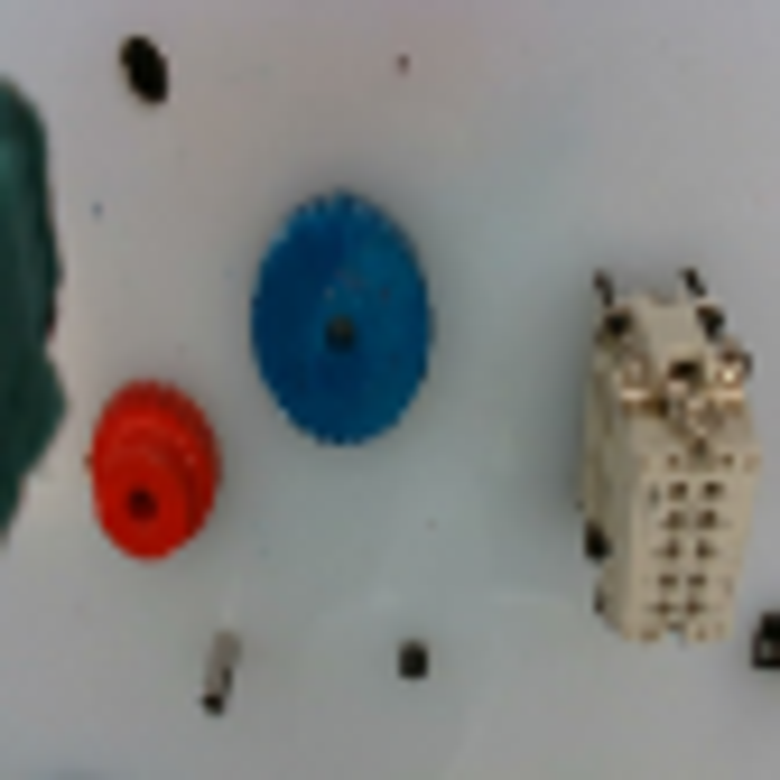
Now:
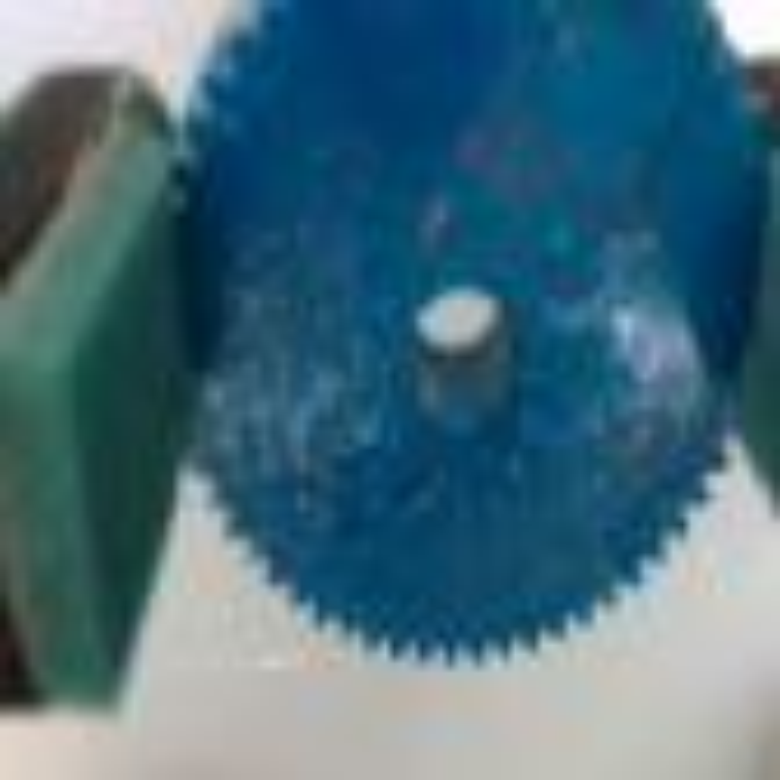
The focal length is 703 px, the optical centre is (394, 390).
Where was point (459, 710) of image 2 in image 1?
out of view
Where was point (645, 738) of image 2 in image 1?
out of view
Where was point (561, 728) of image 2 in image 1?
out of view
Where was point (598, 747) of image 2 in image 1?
out of view
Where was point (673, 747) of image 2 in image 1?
out of view
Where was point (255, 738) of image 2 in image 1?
out of view
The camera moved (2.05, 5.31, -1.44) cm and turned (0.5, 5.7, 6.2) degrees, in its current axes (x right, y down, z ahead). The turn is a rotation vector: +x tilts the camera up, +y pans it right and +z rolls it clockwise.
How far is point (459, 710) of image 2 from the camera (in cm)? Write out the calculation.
Same point in image 1: out of view, so can't triangulate
Depth ≈ 41.7 cm
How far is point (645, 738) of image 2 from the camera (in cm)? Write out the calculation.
Same point in image 1: out of view, so can't triangulate
Depth ≈ 44.5 cm
